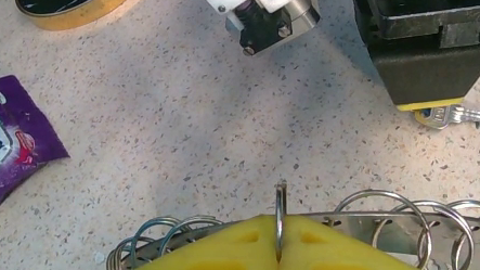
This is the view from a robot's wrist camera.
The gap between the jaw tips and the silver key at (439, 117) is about 0.178 m.
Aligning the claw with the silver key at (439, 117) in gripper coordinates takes 0.092 m to the right and 0.055 m down.
